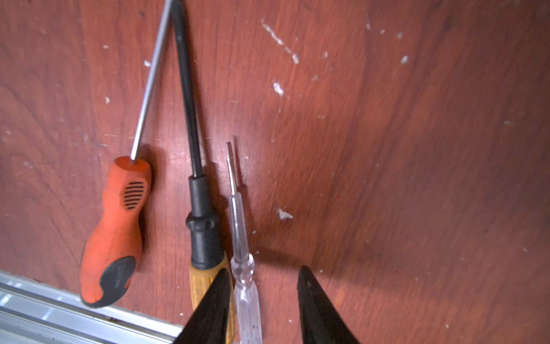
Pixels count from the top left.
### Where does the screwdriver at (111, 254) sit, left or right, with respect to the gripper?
left

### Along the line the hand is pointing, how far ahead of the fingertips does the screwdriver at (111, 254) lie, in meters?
0.006

